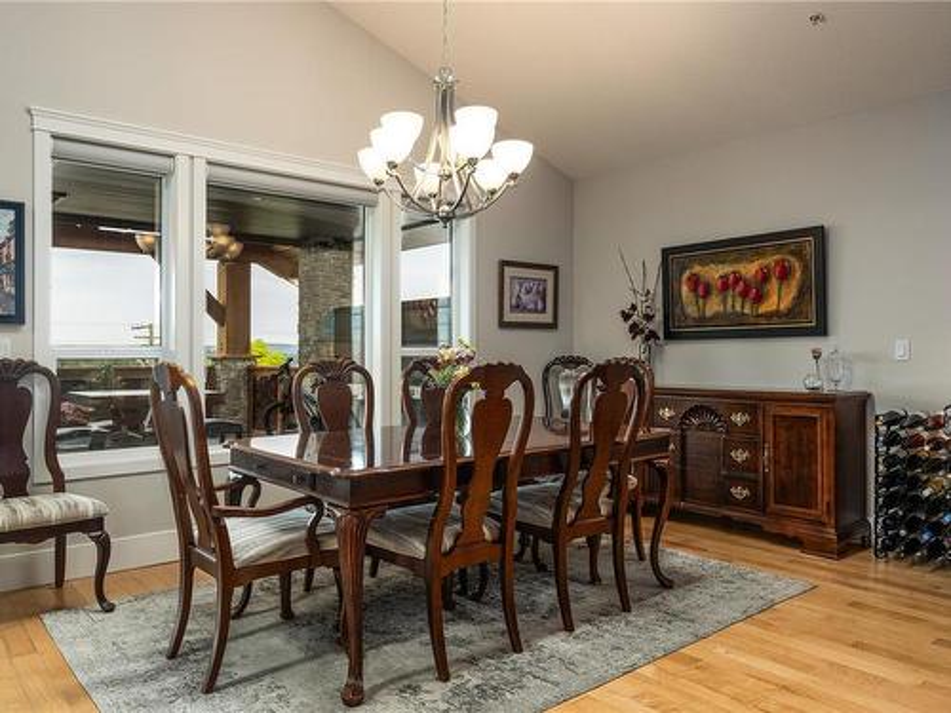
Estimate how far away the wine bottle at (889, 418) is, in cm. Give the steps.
Edge pixels: (874, 417), (906, 418)
Real size: about 17.1 cm
Size in the image = sqrt((906 - 874)^2 + (418 - 417)^2) = 32 px
Focal length: about 730 px
Depth = focal length * real size / size in the image = 730 * 17.1 / 32 = 390.1 cm
